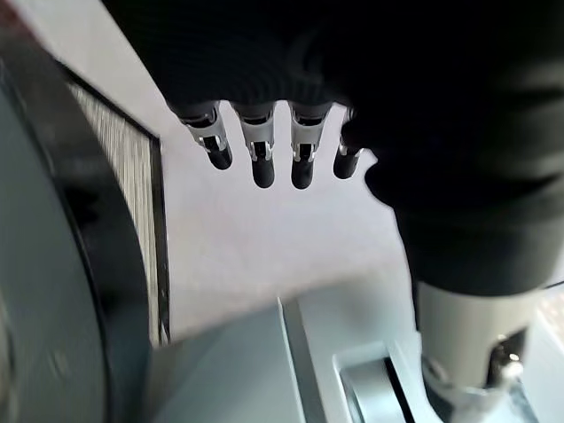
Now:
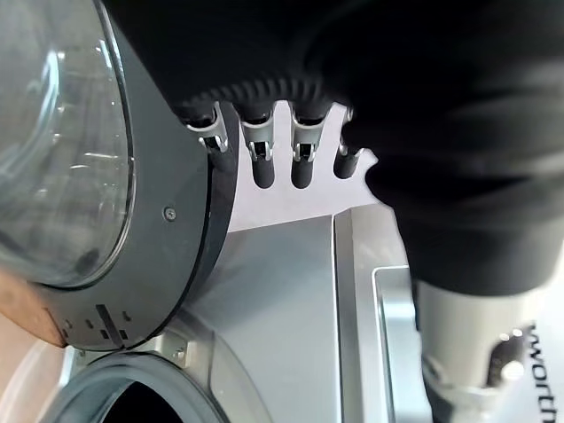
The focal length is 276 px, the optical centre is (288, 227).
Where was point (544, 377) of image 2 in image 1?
out of view
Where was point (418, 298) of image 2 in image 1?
on the gripper
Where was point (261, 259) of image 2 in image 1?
[204, 373]
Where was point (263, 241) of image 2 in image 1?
[204, 349]
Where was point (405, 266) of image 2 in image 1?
[369, 347]
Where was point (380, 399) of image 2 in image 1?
out of view
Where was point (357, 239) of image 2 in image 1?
[310, 324]
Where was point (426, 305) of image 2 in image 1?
on the gripper
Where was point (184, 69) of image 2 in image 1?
on the gripper
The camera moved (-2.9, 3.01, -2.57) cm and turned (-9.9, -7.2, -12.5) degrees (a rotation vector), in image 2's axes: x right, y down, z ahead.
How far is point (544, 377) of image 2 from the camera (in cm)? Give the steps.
In image 1: out of view, so can't triangulate
Depth ≈ 17.2 cm
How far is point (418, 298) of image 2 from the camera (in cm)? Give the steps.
In image 1: it moves with the camera, so can't triangulate
Depth ≈ 8.3 cm
